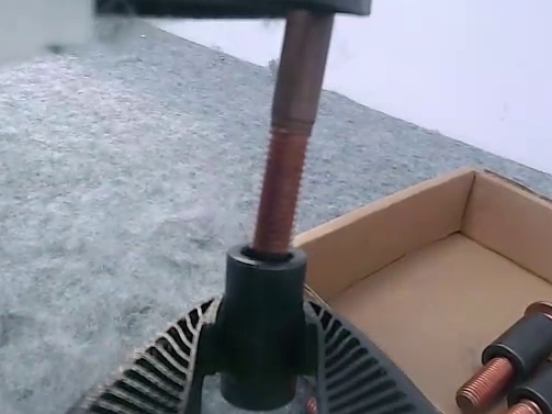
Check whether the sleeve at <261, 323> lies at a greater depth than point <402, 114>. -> Nope
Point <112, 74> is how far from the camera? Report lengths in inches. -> The camera is 17.5 in from point <112, 74>.
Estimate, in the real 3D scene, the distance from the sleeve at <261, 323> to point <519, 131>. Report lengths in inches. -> Roughly 14.7 in in a straight line.
